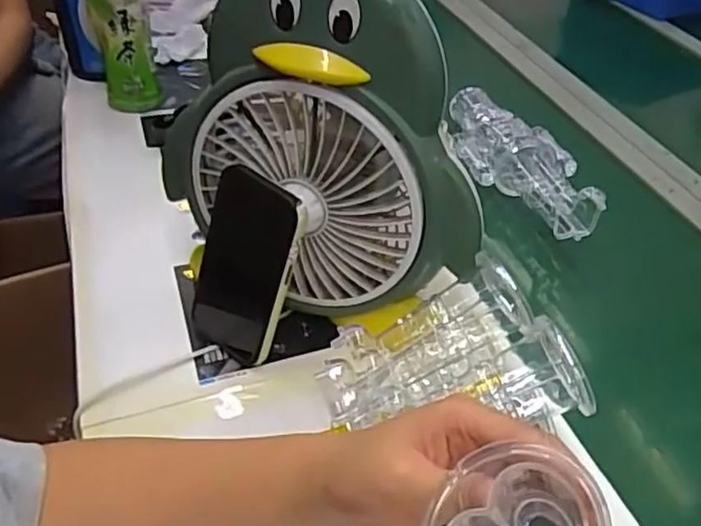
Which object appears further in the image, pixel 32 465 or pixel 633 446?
pixel 633 446

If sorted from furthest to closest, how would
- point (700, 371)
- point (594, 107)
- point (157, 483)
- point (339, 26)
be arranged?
1. point (594, 107)
2. point (700, 371)
3. point (339, 26)
4. point (157, 483)

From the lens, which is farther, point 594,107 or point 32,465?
point 594,107

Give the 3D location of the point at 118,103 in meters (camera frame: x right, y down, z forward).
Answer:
(-0.273, -0.194, 0.843)

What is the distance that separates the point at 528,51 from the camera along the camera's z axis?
1053mm

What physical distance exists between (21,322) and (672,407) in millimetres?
810

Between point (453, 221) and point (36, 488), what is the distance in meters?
0.305

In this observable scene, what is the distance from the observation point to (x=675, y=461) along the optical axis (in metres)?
0.804

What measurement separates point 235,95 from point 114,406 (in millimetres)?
244

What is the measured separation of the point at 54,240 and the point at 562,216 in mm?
963

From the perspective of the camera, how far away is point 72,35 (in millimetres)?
863

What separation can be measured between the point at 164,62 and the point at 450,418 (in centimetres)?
80.0

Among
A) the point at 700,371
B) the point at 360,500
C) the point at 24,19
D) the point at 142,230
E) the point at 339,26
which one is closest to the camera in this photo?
the point at 360,500

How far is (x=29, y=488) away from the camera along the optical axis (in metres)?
0.378

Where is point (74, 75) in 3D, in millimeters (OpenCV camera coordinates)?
(-349, -245, 911)

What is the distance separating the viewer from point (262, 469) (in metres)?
0.358

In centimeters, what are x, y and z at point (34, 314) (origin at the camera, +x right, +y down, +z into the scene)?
(-35.9, 5.9, 82.7)

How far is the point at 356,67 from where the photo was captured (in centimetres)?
42.6

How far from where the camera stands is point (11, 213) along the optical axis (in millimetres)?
1270

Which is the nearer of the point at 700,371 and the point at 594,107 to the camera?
the point at 700,371

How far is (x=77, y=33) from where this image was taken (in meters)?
0.853

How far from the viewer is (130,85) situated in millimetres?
823

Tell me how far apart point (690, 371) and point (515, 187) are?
33.9cm
